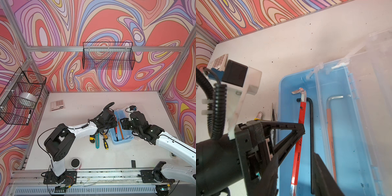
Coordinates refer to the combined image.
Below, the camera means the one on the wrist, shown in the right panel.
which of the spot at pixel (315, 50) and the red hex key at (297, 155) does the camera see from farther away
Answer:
The spot at pixel (315, 50)
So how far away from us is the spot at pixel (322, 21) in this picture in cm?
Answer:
~39.2 centimetres
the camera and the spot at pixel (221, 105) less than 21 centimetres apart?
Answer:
Yes
